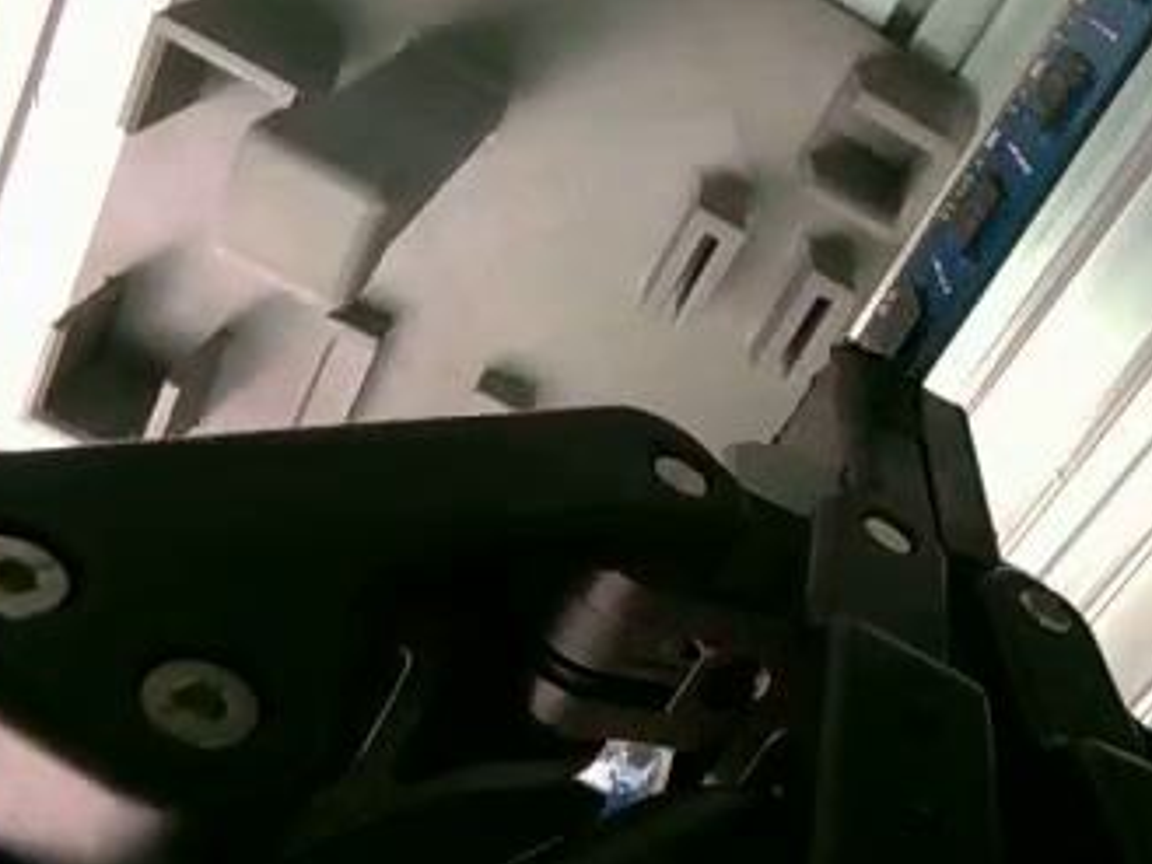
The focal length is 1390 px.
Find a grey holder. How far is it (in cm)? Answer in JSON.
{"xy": [271, 40], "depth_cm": 36.1}
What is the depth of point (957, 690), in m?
0.101
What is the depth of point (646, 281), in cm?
40.7
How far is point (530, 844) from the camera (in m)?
0.100
